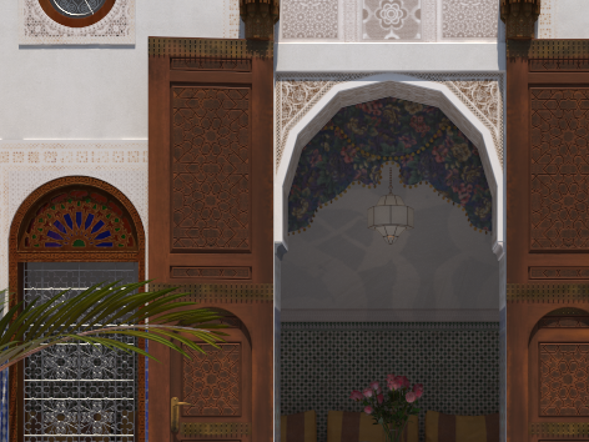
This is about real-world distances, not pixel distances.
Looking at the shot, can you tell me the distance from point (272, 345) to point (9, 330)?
121 centimetres

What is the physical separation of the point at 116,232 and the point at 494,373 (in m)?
3.09

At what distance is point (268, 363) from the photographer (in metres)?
5.05

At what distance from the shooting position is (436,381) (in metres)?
7.30

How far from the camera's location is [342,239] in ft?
24.7

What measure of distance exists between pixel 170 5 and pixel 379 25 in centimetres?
99

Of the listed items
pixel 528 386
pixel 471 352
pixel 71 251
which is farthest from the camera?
pixel 471 352

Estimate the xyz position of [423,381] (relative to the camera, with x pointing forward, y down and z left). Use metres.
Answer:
(7.31, 1.08, -0.87)

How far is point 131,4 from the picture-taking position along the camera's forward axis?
5.47 m

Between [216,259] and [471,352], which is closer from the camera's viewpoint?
[216,259]

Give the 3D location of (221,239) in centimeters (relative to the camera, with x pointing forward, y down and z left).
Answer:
(516, 9, 33)

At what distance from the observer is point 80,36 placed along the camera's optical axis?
546cm

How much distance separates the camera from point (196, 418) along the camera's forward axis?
16.5 feet

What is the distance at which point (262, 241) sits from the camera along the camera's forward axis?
16.9 feet

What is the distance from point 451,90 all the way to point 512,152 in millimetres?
421

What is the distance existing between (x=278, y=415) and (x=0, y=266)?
58.2 inches

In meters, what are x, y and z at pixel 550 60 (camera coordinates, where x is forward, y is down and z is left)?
(5.18, -0.73, -1.19)

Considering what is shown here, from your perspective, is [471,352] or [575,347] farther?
[471,352]

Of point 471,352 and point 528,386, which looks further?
point 471,352

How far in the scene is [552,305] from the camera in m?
4.98

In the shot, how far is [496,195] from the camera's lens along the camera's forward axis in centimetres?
523

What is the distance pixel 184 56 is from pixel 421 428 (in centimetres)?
320

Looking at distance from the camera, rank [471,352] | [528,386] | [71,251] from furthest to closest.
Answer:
[471,352], [71,251], [528,386]
